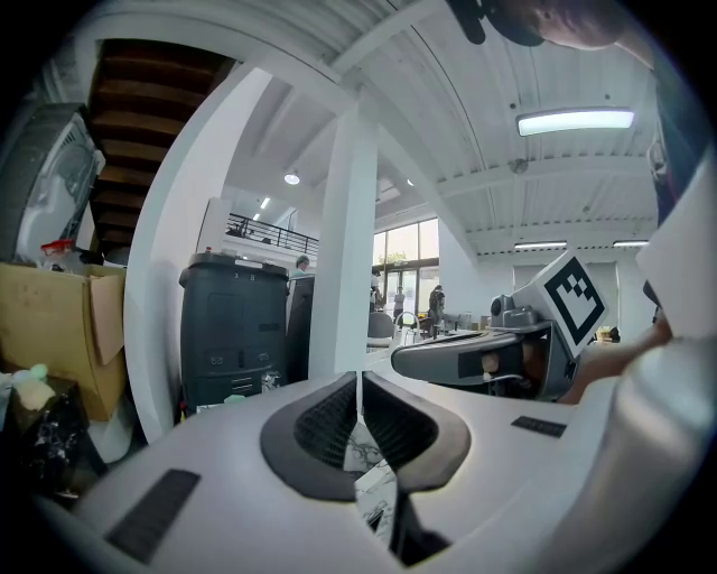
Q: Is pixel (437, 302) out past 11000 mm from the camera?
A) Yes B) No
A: B
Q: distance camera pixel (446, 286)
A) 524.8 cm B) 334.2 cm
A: A
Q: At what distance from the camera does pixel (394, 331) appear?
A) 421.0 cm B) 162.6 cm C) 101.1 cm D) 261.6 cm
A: B
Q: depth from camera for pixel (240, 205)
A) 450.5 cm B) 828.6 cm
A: A
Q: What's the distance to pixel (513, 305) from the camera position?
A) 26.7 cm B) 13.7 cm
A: B
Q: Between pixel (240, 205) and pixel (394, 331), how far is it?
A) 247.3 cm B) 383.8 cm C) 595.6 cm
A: C
